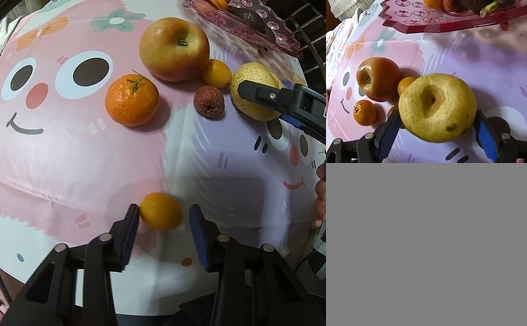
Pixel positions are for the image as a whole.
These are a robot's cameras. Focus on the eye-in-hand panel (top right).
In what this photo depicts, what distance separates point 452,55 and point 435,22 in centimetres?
5.4

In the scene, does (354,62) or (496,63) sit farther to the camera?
(354,62)

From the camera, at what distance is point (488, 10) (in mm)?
114

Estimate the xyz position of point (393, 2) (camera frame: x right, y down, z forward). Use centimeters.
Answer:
(-6.2, -14.0, 17.9)

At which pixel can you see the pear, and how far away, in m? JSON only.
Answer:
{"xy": [437, 107], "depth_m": 0.092}

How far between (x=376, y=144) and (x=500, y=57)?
156 mm

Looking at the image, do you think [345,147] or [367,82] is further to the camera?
[367,82]

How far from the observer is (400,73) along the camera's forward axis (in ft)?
0.539

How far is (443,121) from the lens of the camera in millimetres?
86

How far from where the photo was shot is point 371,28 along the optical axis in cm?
29.8

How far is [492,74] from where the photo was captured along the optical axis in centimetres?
12.8

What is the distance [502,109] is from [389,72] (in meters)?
0.141

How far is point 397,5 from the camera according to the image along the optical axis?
0.178 m

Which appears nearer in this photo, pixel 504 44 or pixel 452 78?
pixel 452 78

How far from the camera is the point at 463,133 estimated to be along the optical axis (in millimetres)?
88

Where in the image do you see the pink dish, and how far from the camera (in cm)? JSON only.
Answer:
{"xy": [417, 3], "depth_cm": 19.5}

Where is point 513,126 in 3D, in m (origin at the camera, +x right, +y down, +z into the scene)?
(0.094, 0.051, 0.099)

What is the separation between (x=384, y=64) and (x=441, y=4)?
0.137 m

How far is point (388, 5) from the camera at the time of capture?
0.170 metres
